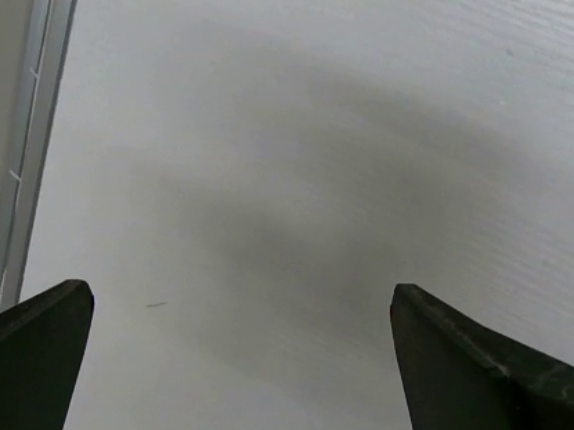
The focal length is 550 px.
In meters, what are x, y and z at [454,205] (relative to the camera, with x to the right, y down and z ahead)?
(0.068, -0.004, 0.226)

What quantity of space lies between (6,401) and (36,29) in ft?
0.791

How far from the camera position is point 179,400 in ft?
0.996

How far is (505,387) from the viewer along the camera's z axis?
82mm

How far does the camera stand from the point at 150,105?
260 mm

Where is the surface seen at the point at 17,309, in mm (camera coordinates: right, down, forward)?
(-59, 20, 114)

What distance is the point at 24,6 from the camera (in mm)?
284

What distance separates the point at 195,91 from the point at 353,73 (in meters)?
0.074

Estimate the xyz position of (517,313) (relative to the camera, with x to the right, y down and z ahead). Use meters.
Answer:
(0.096, 0.041, 0.230)

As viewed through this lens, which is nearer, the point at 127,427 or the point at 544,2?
the point at 544,2

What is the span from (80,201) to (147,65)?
8.5cm

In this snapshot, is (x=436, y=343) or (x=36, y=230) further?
(x=36, y=230)

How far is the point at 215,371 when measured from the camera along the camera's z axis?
29.0 centimetres

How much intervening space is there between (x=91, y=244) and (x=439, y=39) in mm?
203

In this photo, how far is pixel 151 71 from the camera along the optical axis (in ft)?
0.839

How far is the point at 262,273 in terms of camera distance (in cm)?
26.4

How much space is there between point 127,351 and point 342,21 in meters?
0.212

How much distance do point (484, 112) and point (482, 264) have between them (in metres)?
0.062

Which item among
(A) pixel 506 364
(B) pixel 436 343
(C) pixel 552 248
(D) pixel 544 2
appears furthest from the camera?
(C) pixel 552 248

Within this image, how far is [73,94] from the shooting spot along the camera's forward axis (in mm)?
273

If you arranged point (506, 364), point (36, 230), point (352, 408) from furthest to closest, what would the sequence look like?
point (36, 230), point (352, 408), point (506, 364)

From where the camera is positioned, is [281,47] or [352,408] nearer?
[281,47]

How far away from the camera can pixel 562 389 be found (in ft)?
0.251
